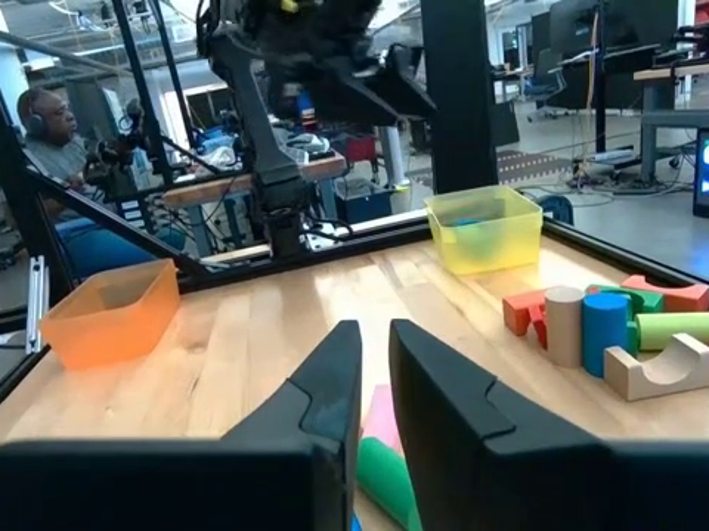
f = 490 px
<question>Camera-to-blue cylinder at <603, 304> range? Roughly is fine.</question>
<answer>0.36 m</answer>
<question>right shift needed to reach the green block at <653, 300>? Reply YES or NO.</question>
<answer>YES</answer>
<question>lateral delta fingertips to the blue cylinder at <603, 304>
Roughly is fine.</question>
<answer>right 0.20 m</answer>
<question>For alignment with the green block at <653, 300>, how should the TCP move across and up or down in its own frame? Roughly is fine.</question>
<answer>right 0.27 m; down 0.12 m</answer>
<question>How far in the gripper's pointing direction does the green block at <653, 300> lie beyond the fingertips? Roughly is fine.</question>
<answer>0.28 m</answer>
